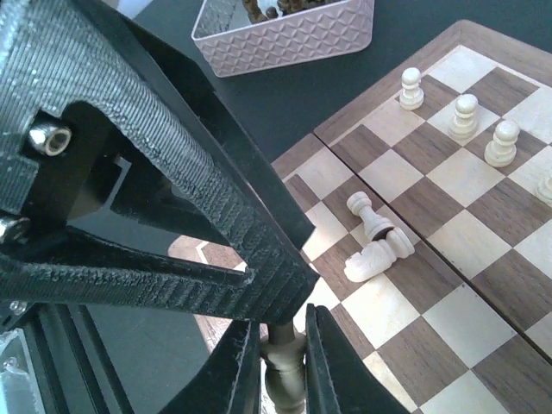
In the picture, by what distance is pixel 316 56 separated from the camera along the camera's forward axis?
32.5cm

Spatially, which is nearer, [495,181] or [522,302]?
[522,302]

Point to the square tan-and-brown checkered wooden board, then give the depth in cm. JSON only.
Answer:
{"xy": [431, 319], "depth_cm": 17.1}

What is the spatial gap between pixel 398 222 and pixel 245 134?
0.121 metres

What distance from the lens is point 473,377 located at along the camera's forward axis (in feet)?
0.507

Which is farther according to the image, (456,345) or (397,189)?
(397,189)

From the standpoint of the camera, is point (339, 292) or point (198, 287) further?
point (339, 292)

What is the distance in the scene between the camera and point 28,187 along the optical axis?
6.9 cm

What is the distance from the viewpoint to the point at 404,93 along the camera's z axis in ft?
0.742

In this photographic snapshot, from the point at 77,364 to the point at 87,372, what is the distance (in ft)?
0.046

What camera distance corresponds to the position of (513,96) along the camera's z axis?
0.209 meters

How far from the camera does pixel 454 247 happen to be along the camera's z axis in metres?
0.182

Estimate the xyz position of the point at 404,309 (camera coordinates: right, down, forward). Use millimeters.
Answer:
(70, 54, 178)

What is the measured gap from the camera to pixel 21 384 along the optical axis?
0.280 meters

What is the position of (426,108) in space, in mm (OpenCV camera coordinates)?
(105, -68, 228)

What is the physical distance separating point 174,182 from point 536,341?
6.92 inches

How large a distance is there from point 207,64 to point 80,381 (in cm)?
34.1

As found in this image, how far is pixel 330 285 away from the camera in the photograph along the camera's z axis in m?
0.199
